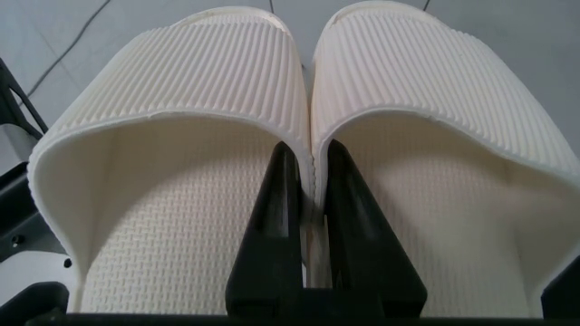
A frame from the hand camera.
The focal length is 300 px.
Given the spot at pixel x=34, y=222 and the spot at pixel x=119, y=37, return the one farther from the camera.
The spot at pixel x=119, y=37
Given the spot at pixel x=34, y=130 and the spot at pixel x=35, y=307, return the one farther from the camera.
The spot at pixel x=34, y=130
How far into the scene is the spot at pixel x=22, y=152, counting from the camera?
About 0.300m
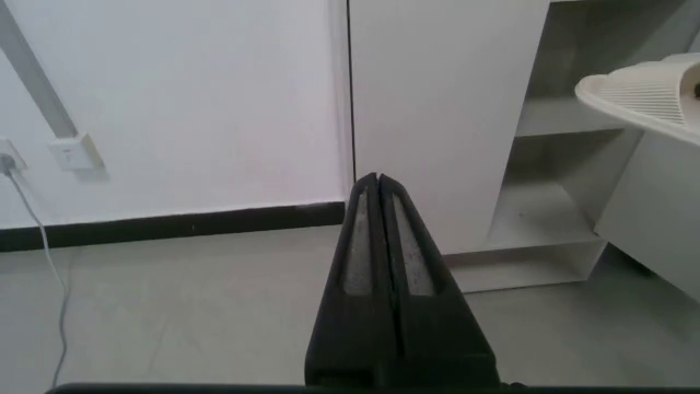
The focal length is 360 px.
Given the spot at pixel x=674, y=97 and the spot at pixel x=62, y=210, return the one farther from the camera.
The spot at pixel x=62, y=210
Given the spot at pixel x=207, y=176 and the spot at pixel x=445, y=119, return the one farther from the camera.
The spot at pixel x=207, y=176
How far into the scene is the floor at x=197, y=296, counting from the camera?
About 0.672m
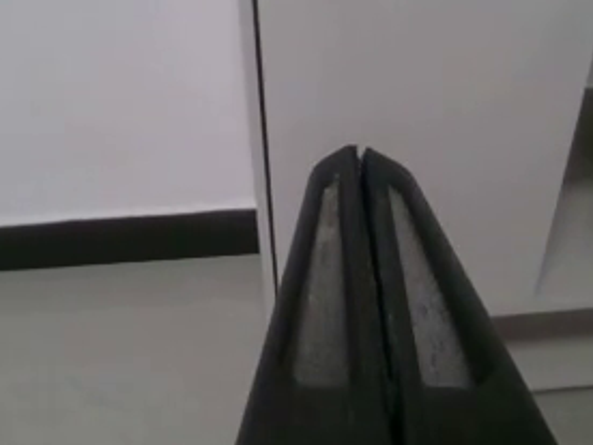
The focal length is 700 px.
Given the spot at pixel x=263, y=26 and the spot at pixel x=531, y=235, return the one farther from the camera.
The spot at pixel x=531, y=235
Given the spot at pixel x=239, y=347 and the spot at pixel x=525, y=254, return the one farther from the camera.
The spot at pixel x=239, y=347
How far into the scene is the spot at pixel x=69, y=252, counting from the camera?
About 0.755m
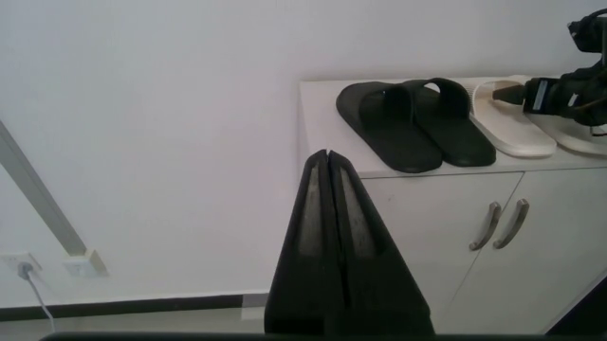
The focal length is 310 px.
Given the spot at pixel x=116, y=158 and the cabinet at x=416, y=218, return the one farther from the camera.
The spot at pixel x=116, y=158
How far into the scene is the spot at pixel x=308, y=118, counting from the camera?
About 0.376m
